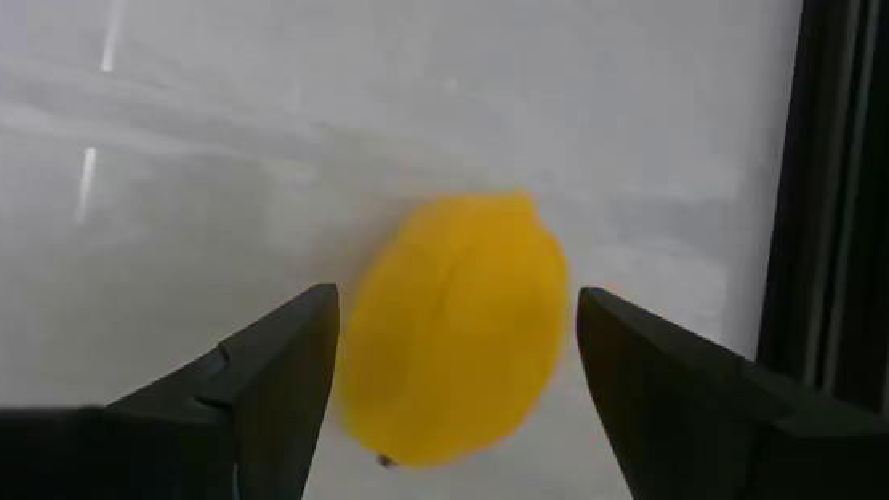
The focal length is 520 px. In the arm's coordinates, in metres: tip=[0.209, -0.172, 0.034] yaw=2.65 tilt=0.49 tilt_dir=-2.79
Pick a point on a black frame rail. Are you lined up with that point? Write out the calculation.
Black frame rail: at (846, 164)
Going straight down, the gripper lands at: (449, 297)
Error right in the picture ≈ 0.198 m
Error up in the picture ≈ 0.041 m
Picture right, in the arm's axes = (cos(yaw), sin(yaw)) = (cos(2.65), sin(2.65)) = (-0.882, 0.472)
Picture up, in the arm's axes = (-sin(yaw), cos(yaw)) = (-0.472, -0.882)
Move = error right × picture right + error up × picture up = 0.198 × (-0.882, 0.472) + 0.041 × (-0.472, -0.882) = (-0.194, 0.057) m
Target = tip + move = (0.209, -0.172) + (-0.194, 0.057) = (0.015, -0.115) m
Distance to move = √((-0.194)² + 0.057²) = 0.202 m
Lined up (within 0.02 m)? 0.202 ≥ 0.02, so no
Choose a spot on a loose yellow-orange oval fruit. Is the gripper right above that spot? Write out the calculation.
Loose yellow-orange oval fruit: at (458, 330)
Going straight down, the gripper lands at: (449, 297)
Error right in the picture ≈ 0.002 m
Error up in the picture ≈ -0.007 m
Picture right, in the arm's axes = (cos(yaw), sin(yaw)) = (cos(2.65), sin(2.65)) = (-0.882, 0.472)
Picture up, in the arm's axes = (-sin(yaw), cos(yaw)) = (-0.472, -0.882)
Move = error right × picture right + error up × picture up = 0.002 × (-0.882, 0.472) + (-0.007) × (-0.472, -0.882) = (0.002, 0.007) m
Target = tip + move = (0.209, -0.172) + (0.002, 0.007) = (0.211, -0.165) m
Distance to move = √(0.002² + 0.007²) = 0.007 m
Lined up (within 0.02 m)? 0.007 < 0.02, so yes
